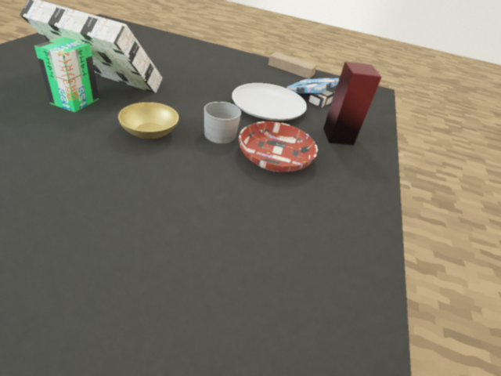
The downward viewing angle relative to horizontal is 40 deg.
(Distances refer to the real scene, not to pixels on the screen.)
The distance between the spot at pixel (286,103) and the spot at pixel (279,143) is 145mm.
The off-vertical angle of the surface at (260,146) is 90 deg.
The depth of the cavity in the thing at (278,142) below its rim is 19mm.
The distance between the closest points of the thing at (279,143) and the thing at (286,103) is 28mm.
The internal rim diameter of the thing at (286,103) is 126mm.
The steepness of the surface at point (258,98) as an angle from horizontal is 0 deg.
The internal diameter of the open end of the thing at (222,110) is 50mm.
